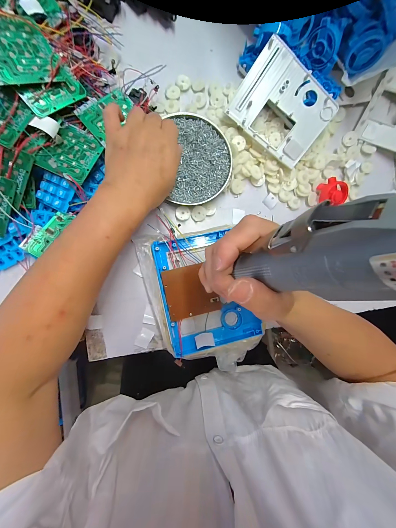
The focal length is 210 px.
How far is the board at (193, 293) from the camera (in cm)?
30.2
